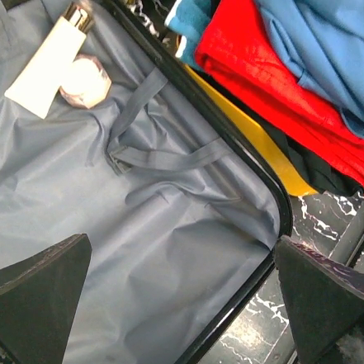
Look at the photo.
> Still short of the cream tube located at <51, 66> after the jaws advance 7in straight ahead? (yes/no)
yes
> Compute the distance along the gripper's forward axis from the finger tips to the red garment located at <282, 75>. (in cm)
around 23.4cm
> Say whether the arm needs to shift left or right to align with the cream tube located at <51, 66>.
left
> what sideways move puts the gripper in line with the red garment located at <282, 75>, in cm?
right by 10.2cm
